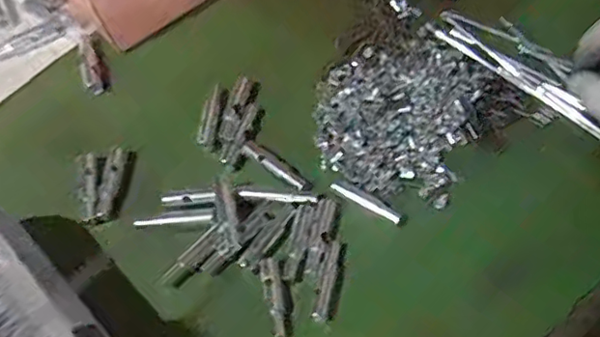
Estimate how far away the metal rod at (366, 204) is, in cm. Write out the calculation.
Edge pixels: (331, 183), (403, 220)
Real size ≈ 5.3 cm
Size in the image = √((403 − 331)² + (220 − 183)²) = 81 px
Focal length ≈ 560 px
Distance = focal length × real size ÷ size in the image = 560 × 5.3 ÷ 81 = 36.6 cm
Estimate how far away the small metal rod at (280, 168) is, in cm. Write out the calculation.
Edge pixels: (243, 143), (310, 189)
Real size ≈ 5.5 cm
Size in the image = √((310 − 243)² + (189 − 143)²) = 81 px
Distance = focal length × real size ÷ size in the image = 560 × 5.5 ÷ 81 = 38.0 cm
